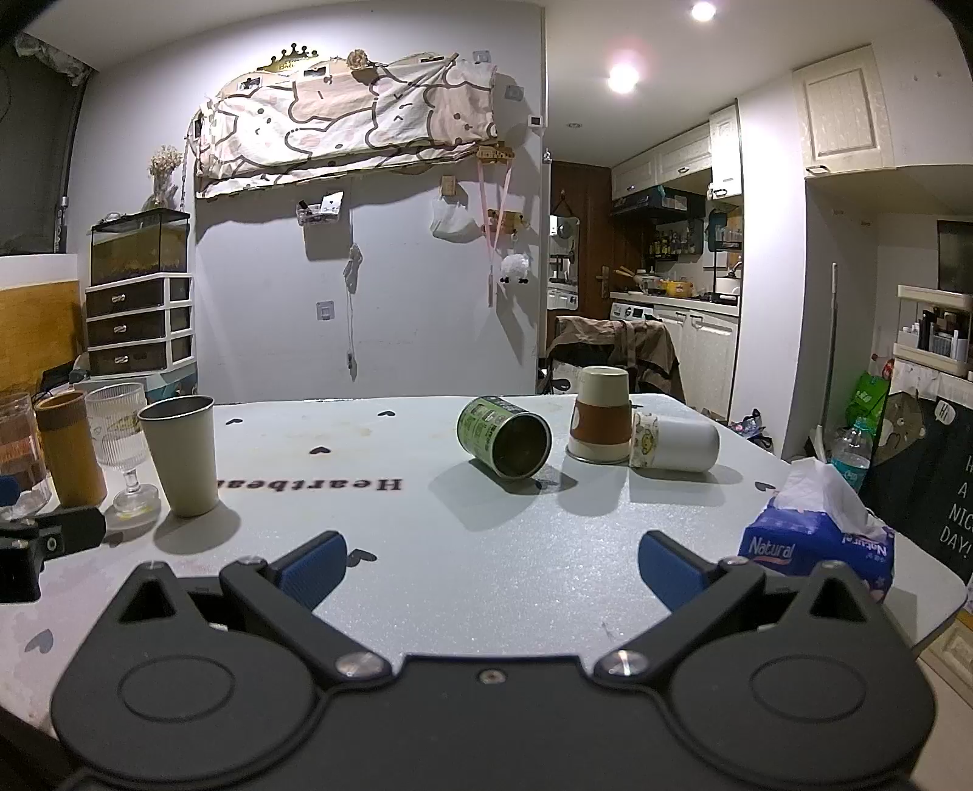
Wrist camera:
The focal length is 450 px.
Any idea how wide the green tin cup is? (Unit: inches) Digits only.
Answer:
3
the depth at the green tin cup? (Unit: inches) Digits only.
Answer:
19
real length of the green tin cup? (Unit: inches) Digits only.
Answer:
4
